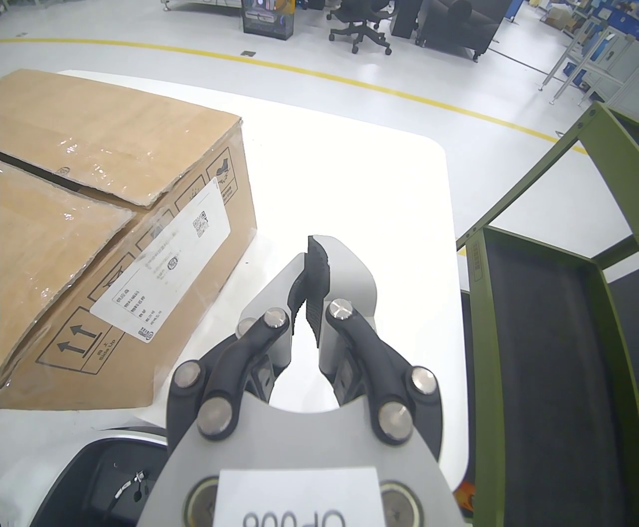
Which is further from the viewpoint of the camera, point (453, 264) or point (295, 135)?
point (295, 135)

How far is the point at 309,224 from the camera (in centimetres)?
35.7

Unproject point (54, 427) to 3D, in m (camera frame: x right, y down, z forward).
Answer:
(-0.499, 0.331, 0.435)

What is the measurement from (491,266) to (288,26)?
296.0cm

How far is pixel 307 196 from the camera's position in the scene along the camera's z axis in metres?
0.385

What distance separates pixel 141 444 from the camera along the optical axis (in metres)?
0.480

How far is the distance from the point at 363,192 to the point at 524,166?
77.61 inches

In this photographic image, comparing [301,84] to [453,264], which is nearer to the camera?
[453,264]

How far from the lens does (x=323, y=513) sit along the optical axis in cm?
4.3

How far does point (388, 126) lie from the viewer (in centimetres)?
164.5

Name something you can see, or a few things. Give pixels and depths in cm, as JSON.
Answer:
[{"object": "green metal cart", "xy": [539, 349], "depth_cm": 47.2}]

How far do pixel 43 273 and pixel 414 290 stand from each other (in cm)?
34.2

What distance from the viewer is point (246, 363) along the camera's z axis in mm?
71

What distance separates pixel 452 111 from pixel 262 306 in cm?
247.3

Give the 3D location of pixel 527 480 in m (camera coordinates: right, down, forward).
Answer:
(0.374, 0.368, 0.348)

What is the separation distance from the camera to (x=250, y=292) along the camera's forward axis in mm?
300

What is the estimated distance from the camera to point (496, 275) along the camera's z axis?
0.557 metres

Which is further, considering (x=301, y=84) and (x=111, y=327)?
(x=301, y=84)
